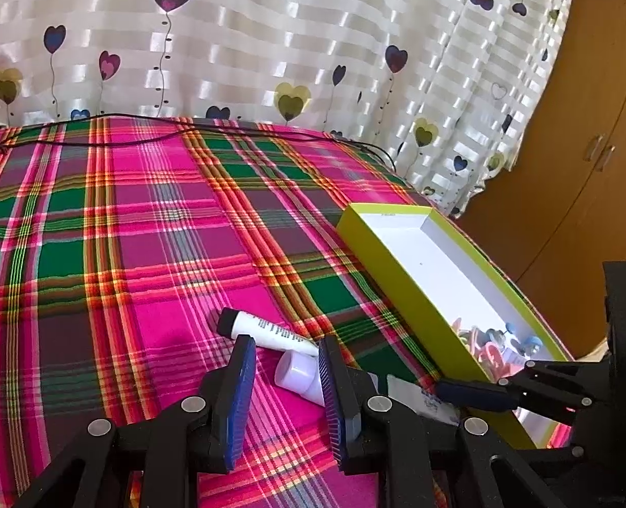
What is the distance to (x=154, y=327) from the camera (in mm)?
170

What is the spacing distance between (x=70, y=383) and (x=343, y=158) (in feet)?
1.626

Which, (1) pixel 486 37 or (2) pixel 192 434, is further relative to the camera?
(1) pixel 486 37

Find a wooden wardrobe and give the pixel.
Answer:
(609, 156)

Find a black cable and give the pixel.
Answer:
(168, 136)

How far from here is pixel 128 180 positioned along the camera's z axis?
0.271m

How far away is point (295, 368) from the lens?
0.160 metres

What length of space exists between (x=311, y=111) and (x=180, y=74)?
0.271 meters

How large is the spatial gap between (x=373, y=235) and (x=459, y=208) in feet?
2.860

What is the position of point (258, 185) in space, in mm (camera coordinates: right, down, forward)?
(-60, -76, 345)

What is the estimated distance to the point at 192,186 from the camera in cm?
30.0

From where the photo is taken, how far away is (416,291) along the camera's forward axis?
241mm

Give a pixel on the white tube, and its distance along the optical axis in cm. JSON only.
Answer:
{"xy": [264, 329], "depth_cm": 18.0}

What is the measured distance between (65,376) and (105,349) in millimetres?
31

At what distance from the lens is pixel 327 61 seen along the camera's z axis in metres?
0.521

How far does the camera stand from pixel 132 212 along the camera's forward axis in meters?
0.239

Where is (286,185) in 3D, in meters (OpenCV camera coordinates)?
(-0.031, -0.081, 0.368)

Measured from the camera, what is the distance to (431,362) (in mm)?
227

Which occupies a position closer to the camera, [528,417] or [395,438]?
[395,438]

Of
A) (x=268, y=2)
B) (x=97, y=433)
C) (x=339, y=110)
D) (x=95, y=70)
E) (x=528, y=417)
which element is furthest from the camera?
(x=339, y=110)
